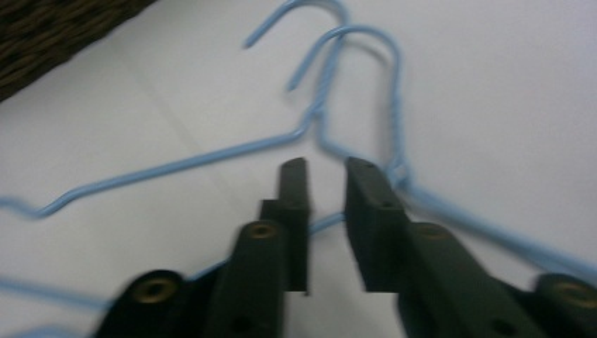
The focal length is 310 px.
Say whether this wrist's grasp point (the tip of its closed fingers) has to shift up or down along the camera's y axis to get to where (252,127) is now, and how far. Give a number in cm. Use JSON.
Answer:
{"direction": "up", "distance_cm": 2.9}

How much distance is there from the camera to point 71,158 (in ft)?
0.563

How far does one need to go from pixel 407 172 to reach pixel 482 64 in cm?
7.9

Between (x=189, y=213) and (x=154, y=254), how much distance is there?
0.025 m

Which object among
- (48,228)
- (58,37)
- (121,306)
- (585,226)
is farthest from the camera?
(58,37)

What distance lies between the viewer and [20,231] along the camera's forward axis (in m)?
0.160

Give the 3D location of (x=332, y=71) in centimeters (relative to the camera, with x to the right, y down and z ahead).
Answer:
(2.0, -5.6, 17.5)

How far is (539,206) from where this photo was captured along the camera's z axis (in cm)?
14.1

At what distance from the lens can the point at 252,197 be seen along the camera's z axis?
0.155m

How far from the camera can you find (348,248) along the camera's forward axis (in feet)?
0.467

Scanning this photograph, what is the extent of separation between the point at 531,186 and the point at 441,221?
0.047m

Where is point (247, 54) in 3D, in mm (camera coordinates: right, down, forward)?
(-31, -69, 185)

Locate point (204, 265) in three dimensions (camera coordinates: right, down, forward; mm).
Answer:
(-44, 46, 146)

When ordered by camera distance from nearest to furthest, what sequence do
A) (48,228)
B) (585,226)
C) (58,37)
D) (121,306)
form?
(121,306)
(585,226)
(48,228)
(58,37)

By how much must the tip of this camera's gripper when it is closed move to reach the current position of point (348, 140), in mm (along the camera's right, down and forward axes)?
(18, -21, 48)

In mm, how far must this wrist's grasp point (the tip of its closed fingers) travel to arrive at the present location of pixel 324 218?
40

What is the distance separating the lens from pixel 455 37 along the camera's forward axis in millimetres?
176

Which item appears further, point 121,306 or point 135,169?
point 135,169

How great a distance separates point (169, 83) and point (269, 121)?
6.8cm

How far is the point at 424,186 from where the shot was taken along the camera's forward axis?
14.9cm

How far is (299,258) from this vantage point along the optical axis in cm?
7.8

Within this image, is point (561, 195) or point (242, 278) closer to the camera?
point (242, 278)

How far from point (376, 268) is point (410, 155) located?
9.1 centimetres

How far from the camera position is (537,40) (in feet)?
0.560

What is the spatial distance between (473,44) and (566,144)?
0.071m

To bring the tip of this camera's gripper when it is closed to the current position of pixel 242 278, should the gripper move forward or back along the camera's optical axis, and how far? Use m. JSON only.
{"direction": "back", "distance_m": 0.056}
